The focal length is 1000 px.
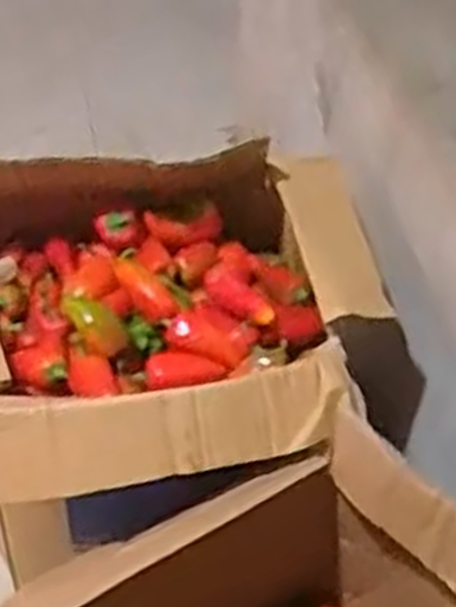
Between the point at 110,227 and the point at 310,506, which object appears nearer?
the point at 310,506

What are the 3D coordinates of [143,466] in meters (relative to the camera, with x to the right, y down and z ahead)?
(-0.069, 0.134, 0.851)

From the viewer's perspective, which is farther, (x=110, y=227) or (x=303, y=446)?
(x=110, y=227)

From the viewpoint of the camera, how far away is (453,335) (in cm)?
88.6

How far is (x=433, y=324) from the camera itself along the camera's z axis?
0.929 meters

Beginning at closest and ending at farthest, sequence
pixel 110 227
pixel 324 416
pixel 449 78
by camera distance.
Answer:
pixel 324 416, pixel 449 78, pixel 110 227

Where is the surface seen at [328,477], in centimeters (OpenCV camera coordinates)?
(8.6, 14.6, 85.2)

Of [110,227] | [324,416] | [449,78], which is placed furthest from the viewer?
[110,227]

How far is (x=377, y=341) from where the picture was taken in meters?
1.014

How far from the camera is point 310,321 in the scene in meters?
0.993

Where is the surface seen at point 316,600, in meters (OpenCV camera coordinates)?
(0.087, 0.287, 0.986)

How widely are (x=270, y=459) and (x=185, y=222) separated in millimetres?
292

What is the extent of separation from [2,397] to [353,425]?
30.3 centimetres

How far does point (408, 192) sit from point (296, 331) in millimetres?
175

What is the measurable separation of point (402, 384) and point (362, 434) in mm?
223

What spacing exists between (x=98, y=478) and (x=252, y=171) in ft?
1.198

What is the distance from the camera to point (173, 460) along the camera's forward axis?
855 millimetres

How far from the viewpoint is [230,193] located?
1.053 metres

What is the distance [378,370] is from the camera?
101.9cm

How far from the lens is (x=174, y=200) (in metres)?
1.048

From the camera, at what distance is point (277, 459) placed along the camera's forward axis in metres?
0.863

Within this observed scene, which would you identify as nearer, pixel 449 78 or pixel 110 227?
pixel 449 78

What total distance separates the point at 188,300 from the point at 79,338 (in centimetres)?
12.2
